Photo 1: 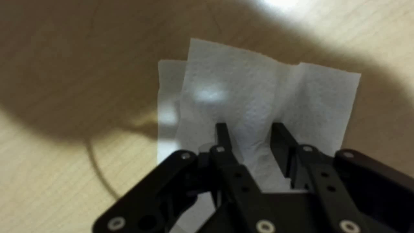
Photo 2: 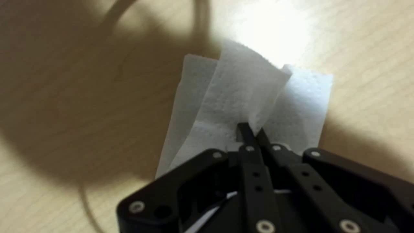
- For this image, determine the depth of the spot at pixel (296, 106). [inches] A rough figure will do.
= 7
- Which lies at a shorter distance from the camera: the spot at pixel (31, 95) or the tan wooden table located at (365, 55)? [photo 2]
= tan wooden table located at (365, 55)
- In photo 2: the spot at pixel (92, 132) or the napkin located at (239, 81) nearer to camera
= napkin located at (239, 81)
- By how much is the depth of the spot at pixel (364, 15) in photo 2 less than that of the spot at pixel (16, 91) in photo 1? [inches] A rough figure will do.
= 2
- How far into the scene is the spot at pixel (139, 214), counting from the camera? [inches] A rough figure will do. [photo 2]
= 3
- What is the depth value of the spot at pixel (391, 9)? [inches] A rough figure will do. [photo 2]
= 6
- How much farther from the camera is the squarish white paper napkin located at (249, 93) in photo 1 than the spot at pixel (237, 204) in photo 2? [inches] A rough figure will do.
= 3
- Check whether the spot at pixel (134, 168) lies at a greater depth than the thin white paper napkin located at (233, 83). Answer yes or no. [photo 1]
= Yes.
